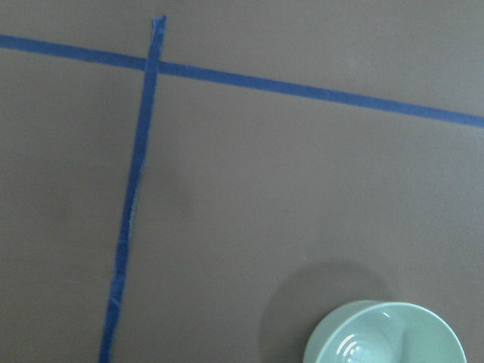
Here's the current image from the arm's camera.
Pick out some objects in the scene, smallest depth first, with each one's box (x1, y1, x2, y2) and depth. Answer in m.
blue tape: [0, 36, 484, 127]; 0.253 m
blue tape: [98, 16, 166, 363]; 0.255 m

